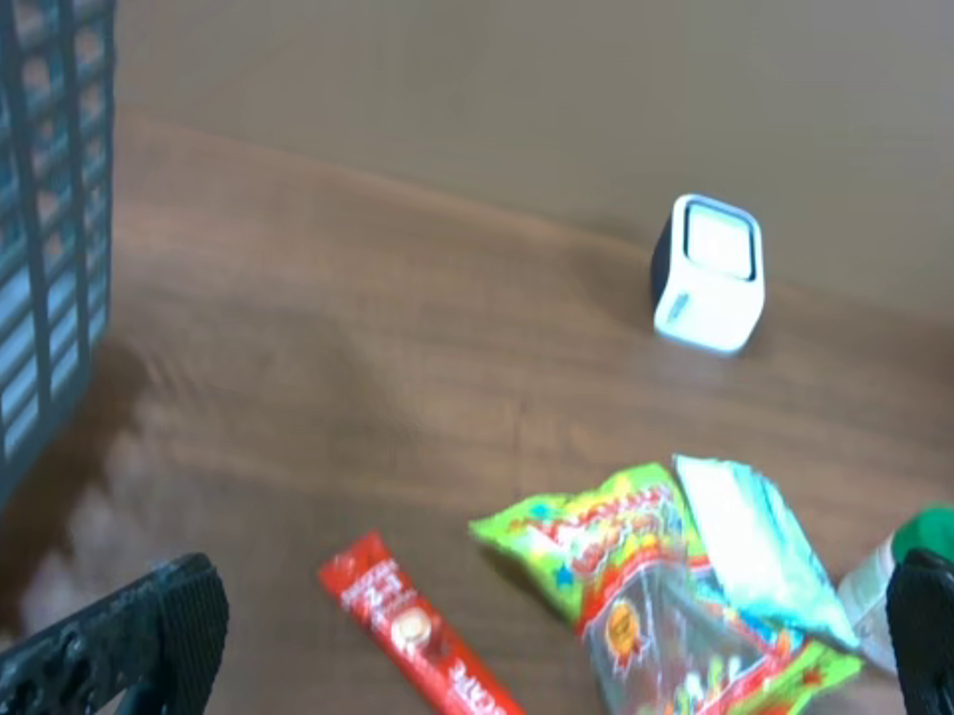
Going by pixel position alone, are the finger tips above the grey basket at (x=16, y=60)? no
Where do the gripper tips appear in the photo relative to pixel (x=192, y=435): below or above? below
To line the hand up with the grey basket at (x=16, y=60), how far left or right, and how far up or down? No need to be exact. left: 17 cm, up: 7 cm
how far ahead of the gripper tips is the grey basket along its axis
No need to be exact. 15 cm
